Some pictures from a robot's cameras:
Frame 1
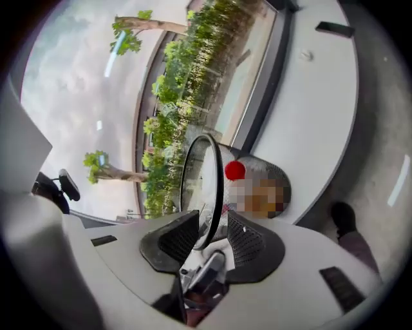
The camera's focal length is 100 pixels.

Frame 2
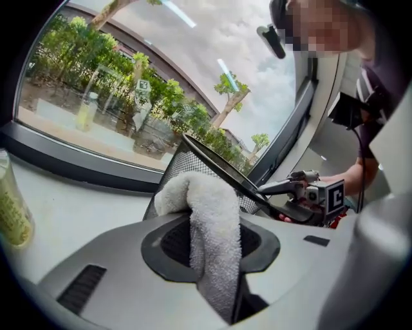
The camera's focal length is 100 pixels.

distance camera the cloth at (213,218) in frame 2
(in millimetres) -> approx. 72mm
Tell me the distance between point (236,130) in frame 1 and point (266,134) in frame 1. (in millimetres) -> approx. 144mm
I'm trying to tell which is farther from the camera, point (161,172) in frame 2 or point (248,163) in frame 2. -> point (248,163) in frame 2
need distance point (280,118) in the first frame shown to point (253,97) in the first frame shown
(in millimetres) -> approx. 154mm
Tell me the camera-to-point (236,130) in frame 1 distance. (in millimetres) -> approx. 446mm
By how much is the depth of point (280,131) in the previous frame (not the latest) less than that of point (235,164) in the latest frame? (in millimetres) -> 560mm
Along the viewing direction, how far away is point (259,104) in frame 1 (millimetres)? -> approx. 333mm
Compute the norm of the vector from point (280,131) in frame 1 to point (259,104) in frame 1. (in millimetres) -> approx. 137mm
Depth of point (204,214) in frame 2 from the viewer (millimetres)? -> approx. 72mm
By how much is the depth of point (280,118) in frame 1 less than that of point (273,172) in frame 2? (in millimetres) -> 1265mm
